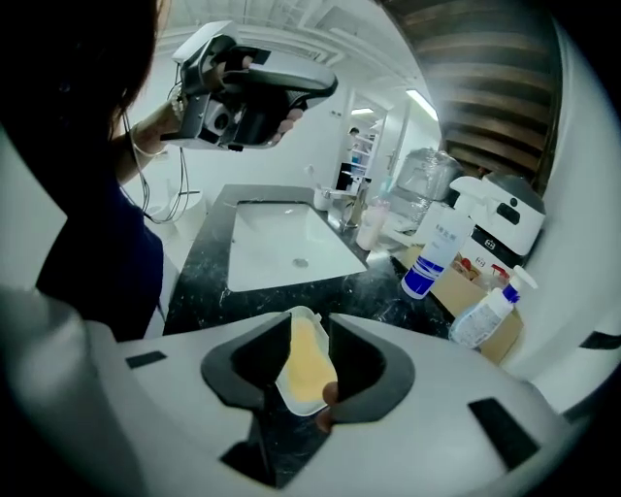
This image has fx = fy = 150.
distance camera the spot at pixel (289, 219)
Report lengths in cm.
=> 59.9
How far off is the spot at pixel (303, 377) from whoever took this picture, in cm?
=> 12.4
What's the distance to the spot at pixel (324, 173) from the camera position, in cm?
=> 235.3
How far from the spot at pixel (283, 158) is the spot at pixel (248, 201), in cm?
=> 186.5
